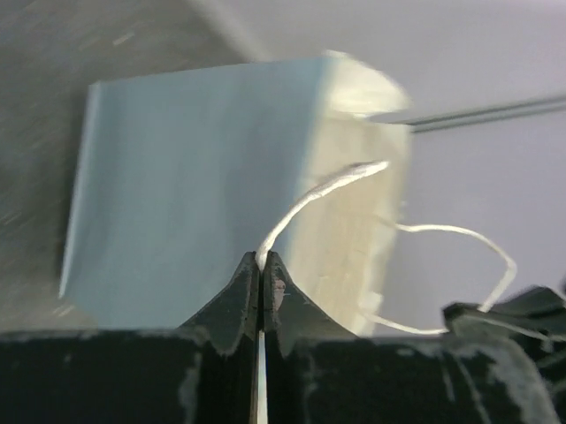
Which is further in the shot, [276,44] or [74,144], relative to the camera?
[276,44]

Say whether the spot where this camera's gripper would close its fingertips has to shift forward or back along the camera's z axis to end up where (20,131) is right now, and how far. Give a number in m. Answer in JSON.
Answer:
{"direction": "forward", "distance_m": 0.218}

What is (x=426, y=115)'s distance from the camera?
93.1cm

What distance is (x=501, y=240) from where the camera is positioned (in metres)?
0.817

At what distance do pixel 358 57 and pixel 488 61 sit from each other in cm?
24.5

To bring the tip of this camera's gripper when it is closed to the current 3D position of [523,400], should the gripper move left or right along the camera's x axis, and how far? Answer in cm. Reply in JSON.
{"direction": "right", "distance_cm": 2.7}

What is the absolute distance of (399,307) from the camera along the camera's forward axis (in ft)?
2.879

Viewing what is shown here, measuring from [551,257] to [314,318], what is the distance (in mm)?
861

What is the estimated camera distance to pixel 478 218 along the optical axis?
85.2cm

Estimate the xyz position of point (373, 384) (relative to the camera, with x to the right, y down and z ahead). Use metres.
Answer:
(0.007, 0.014, 0.031)

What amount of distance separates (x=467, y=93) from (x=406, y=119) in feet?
0.503

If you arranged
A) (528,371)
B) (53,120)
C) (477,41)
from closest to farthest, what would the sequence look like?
(528,371) → (53,120) → (477,41)

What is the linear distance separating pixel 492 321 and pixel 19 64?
47.9 cm

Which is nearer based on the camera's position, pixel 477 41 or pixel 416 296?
pixel 477 41

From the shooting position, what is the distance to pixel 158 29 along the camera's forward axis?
1.762 ft

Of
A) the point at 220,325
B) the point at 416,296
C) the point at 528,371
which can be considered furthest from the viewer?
the point at 416,296

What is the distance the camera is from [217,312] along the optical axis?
8.8 cm

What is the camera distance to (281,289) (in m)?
0.103

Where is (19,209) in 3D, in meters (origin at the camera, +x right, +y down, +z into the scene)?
(-0.259, -0.002, 0.361)

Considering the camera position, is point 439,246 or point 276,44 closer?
point 276,44

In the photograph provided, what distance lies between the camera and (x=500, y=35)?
26.79 inches

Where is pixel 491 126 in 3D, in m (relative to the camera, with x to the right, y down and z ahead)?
(0.476, -0.196, 0.891)

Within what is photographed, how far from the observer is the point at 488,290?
2.637 feet

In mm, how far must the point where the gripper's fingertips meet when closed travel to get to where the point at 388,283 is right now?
810

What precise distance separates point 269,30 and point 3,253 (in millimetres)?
558

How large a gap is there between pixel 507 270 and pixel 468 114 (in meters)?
0.365

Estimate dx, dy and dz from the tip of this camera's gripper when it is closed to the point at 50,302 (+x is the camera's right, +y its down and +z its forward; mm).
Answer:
(-231, 74, 233)
